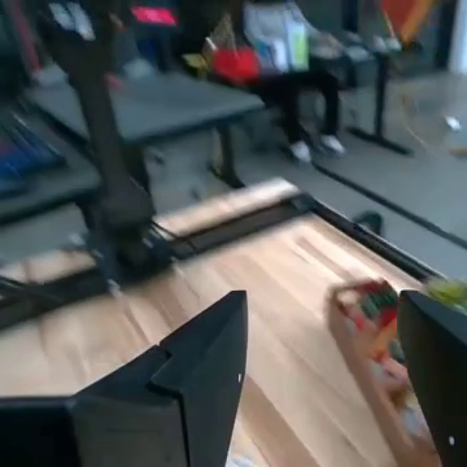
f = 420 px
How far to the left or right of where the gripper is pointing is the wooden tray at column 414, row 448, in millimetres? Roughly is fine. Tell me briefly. 111mm to the right, roughly.
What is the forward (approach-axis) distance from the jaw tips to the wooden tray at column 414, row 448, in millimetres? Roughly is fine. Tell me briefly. 217mm forward.
